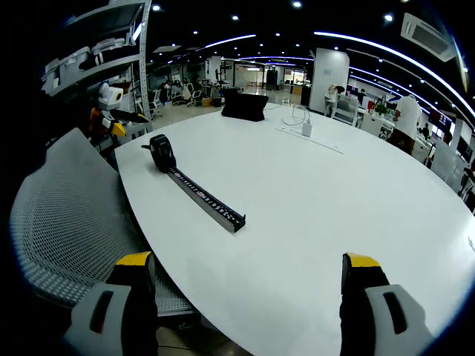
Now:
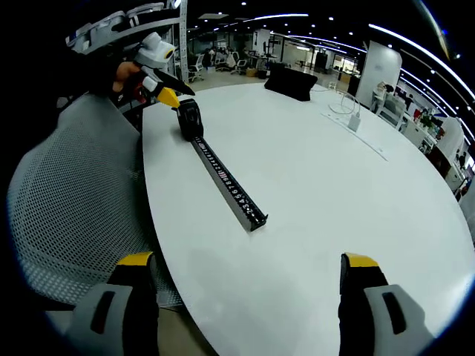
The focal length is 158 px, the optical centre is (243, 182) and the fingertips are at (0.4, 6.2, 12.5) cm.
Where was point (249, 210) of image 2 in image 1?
[229, 215]
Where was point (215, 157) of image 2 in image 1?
[191, 182]
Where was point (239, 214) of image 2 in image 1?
[221, 221]
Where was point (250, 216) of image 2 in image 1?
[231, 220]
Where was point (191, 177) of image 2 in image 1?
[174, 201]
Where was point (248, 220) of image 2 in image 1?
[230, 223]
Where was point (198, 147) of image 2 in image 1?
[174, 177]
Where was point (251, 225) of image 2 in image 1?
[233, 226]
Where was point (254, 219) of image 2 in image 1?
[235, 221]
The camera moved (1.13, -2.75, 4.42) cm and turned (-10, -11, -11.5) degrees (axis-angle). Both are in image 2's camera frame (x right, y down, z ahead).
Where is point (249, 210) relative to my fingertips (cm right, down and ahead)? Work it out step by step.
In image 1: (229, 215)
Lens distortion: small
Corrected for the turn = (229, 215) rotated by (10, 11, 11.5) degrees = (256, 187)
Disparity in y = 187 - 210 = -23 px
Pixels from centre = 187 - 182 = 5 px
Depth = (focal length * move down - pixels from centre * move ahead) / disparity = (158 * (-2.75) - 5 * 4.42) / (-23) = (-434.5 - 22.1) / (-23) = -456.6 / (-23) = 19.9 cm
Right of the camera = (x - centre x) * depth / focal length = (249 - 243) * 19.9 / 158 = 0.8 cm
Down from the camera = (y - centre y) * depth / focal length = (210 - 182) * 19.9 / 158 = 3.5 cm
From the fingertips = (right, down, depth) - fingertips = (0.8, 3.5, 19.9) - (0.4, 6.2, 12.5) = (0.4, -2.7, 7.4) cm
Would closing now pinch that exact spot? no
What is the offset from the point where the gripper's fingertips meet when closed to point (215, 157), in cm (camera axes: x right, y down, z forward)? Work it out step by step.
In image 1: (191, 182)
Lens distortion: too large to triangulate
Estimated depth: about 28.1 cm
Right of the camera = (x - centre x) * depth / focal length = (215 - 243) * 28.1 / 158 = -5.0 cm
Down from the camera = (y - centre y) * depth / focal length = (157 - 182) * 28.1 / 158 = -4.4 cm
From the fingertips = (right, down, depth) - fingertips = (-5.0, -4.4, 28.1) - (0.4, 6.2, 12.5) = (-5.4, -10.6, 15.6) cm
Would closing now pinch that exact spot? no
